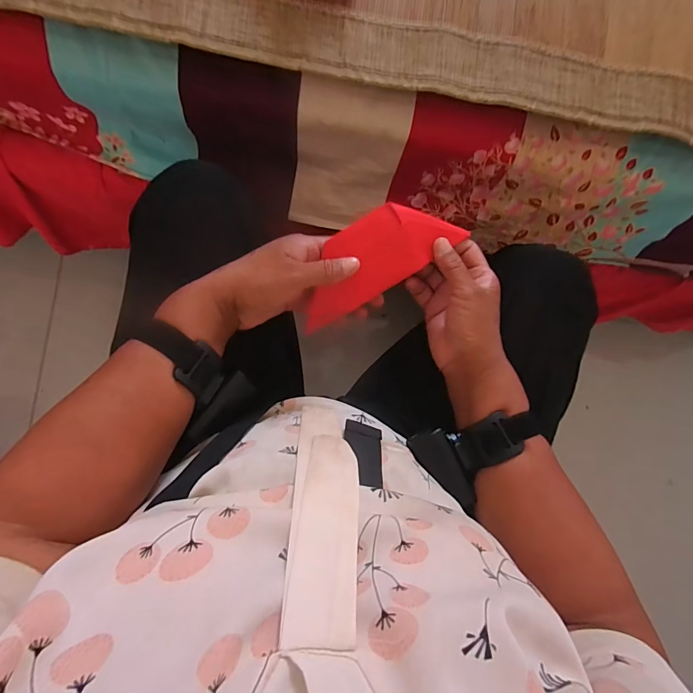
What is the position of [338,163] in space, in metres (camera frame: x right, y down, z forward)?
(-0.010, -0.207, 0.435)

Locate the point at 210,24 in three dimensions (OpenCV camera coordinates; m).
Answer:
(-0.117, -0.278, 0.330)

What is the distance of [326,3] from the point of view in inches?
13.53

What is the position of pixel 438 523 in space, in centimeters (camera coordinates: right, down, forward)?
(5.6, 10.7, 23.2)

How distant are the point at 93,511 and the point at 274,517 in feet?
0.381

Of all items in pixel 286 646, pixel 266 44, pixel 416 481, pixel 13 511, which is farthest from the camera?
pixel 266 44

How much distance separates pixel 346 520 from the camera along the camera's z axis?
0.219 metres

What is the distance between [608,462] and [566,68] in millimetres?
1028

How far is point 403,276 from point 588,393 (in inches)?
38.10

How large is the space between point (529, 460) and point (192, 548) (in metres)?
0.252

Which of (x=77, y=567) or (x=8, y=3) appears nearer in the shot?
(x=77, y=567)

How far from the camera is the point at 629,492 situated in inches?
39.58

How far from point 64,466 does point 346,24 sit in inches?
16.37

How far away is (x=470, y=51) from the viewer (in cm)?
35.1

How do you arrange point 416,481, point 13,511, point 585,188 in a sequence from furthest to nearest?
point 585,188 > point 416,481 > point 13,511

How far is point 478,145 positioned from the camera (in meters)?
0.387

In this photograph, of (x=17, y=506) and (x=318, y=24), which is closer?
(x=17, y=506)

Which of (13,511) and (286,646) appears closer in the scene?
(286,646)

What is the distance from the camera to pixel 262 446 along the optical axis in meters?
0.293

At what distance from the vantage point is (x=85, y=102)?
0.381m

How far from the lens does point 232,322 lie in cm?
31.7

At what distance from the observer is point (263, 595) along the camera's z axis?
0.181 meters

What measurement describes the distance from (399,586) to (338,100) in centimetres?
39.8
